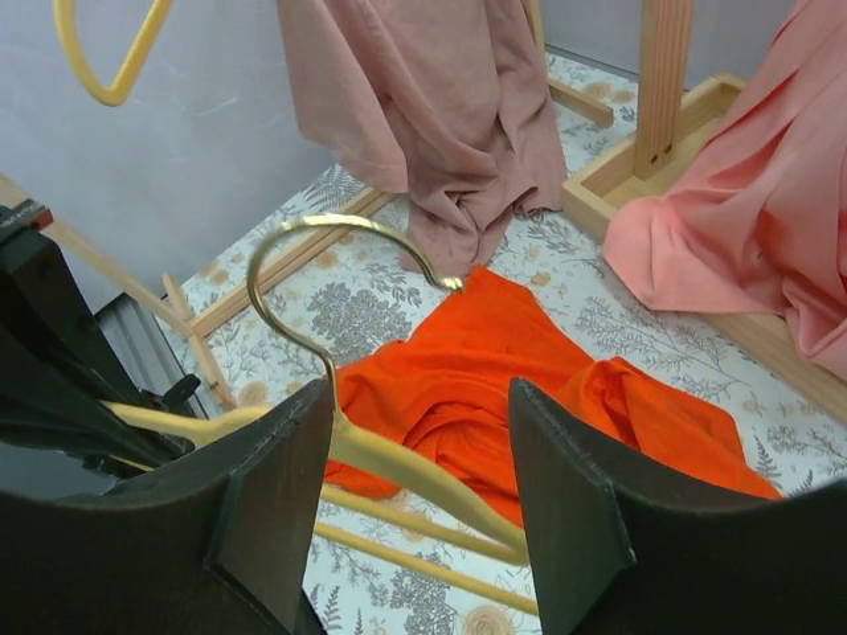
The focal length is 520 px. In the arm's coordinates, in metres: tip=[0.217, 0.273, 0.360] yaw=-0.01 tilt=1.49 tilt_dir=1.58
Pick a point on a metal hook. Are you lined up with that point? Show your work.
Metal hook: pixel (451, 281)
Spot straight below the gripper: (551, 582)
Error right in the picture ≈ -0.065 m
Error up in the picture ≈ 0.307 m
Picture right, in the arm's axes = (cos(yaw), sin(yaw)) = (cos(-0.01), sin(-0.01)) = (1.000, -0.010)
Picture up, in the arm's axes = (-sin(yaw), cos(yaw)) = (0.010, 1.000)
Move = error right × picture right + error up × picture up = -0.065 × (1.000, -0.010) + 0.307 × (0.010, 1.000) = (-0.062, 0.308) m
Target = tip + move = (0.217, 0.273) + (-0.062, 0.308) = (0.155, 0.581) m
Distance to move = √((-0.062)² + 0.308²) = 0.314 m
Lined up (within 0.02 m)? 0.314 ≥ 0.02, so no
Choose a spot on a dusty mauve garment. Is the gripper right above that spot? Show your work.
Dusty mauve garment: pixel (425, 95)
Spot straight below the gripper: (551, 582)
Error right in the picture ≈ -0.044 m
Error up in the picture ≈ 0.407 m
Picture right, in the arm's axes = (cos(yaw), sin(yaw)) = (cos(-0.01), sin(-0.01)) = (1.000, -0.010)
Picture up, in the arm's axes = (-sin(yaw), cos(yaw)) = (0.010, 1.000)
Move = error right × picture right + error up × picture up = -0.044 × (1.000, -0.010) + 0.407 × (0.010, 1.000) = (-0.040, 0.407) m
Target = tip + move = (0.217, 0.273) + (-0.040, 0.407) = (0.177, 0.680) m
Distance to move = √((-0.040)² + 0.407²) = 0.409 m
Lined up (within 0.02 m)? 0.409 ≥ 0.02, so no
